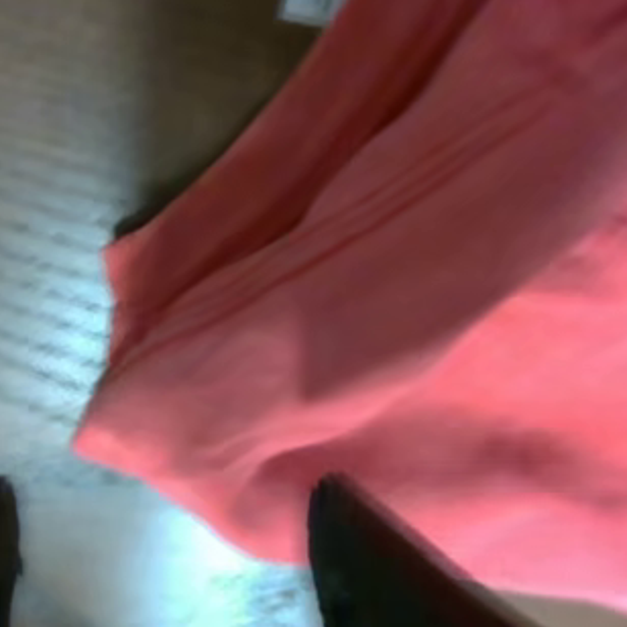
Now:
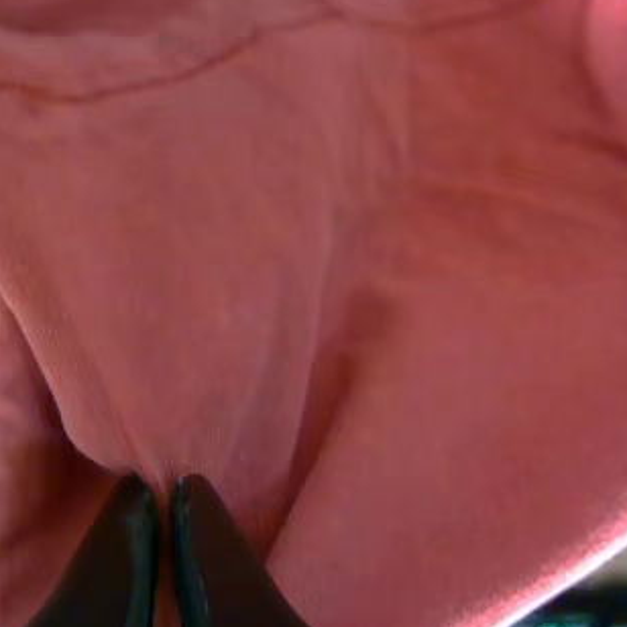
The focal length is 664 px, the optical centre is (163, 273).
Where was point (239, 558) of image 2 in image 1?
on the gripper
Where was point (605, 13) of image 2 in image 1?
out of view
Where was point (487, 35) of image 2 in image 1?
out of view
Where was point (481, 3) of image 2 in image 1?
out of view
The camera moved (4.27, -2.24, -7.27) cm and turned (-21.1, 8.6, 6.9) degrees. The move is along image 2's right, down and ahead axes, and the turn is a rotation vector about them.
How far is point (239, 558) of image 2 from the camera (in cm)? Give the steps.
Same point in image 1: it moves with the camera, so can't triangulate
Depth by eye ~ 6.7 cm
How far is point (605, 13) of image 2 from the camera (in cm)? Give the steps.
Same point in image 1: out of view, so can't triangulate
Depth by eye ~ 19.2 cm
